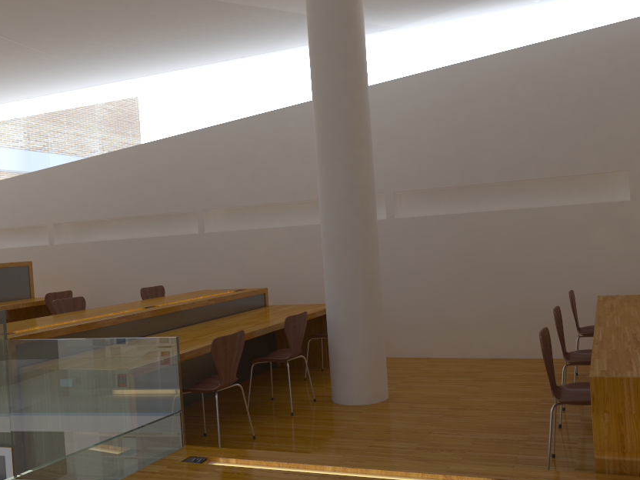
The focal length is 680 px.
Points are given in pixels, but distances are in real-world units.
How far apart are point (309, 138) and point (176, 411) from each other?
4189 millimetres

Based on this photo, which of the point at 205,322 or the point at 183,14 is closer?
the point at 205,322

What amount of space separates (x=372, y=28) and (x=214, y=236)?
109 inches

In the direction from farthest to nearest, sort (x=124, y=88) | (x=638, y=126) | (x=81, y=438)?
(x=124, y=88), (x=638, y=126), (x=81, y=438)

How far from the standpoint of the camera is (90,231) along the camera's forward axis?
27.9ft

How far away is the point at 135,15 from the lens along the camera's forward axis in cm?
614

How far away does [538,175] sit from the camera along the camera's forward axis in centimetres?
624

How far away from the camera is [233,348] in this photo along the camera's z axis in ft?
13.3

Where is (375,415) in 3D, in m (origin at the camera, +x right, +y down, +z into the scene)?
(0.37, 1.19, 4.64)

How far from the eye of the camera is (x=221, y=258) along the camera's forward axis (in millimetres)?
7535

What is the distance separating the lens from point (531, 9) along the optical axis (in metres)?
6.34

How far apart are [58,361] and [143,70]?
4793 millimetres

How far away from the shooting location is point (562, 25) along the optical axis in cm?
624

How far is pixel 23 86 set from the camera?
8058 mm

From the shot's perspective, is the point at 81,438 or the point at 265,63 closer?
the point at 81,438

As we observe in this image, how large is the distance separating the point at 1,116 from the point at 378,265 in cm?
626

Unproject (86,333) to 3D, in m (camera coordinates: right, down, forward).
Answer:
(-1.50, 0.60, 4.36)

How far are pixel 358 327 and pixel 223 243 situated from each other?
2.97 metres

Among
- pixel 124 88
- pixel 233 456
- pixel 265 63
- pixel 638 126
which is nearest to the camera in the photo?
pixel 233 456

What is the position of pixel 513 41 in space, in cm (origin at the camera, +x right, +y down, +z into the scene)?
(180, -184, 641)

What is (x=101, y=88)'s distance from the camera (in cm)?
826

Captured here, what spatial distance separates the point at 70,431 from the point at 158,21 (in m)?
4.06

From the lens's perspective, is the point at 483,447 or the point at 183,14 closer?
the point at 483,447
